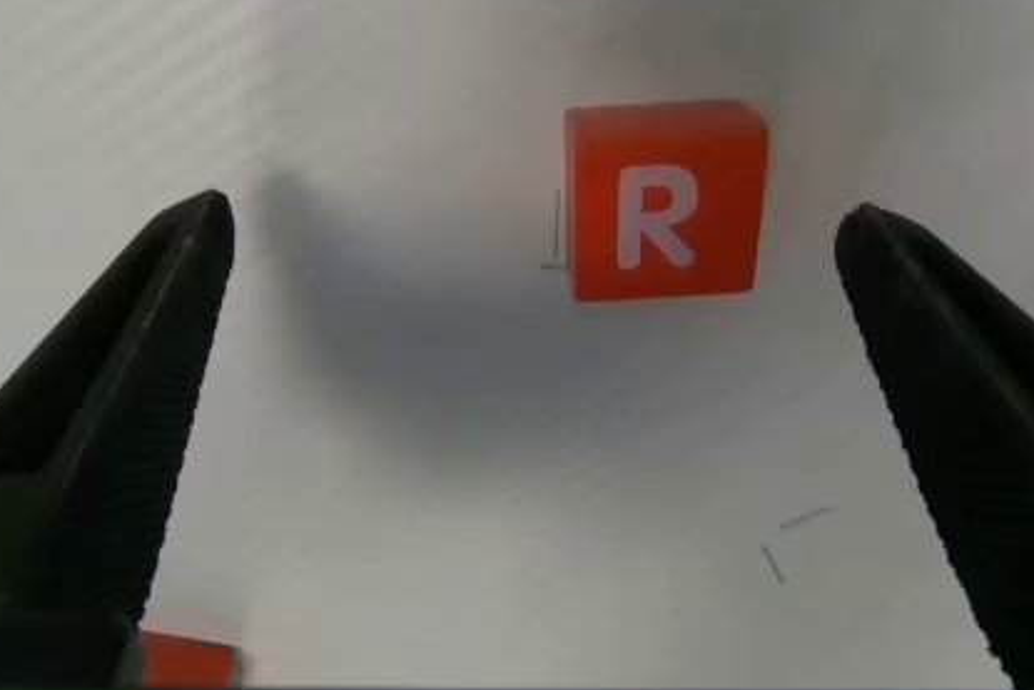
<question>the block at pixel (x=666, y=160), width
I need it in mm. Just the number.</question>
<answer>30</answer>
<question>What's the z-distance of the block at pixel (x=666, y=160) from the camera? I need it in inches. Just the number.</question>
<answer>4.7</answer>
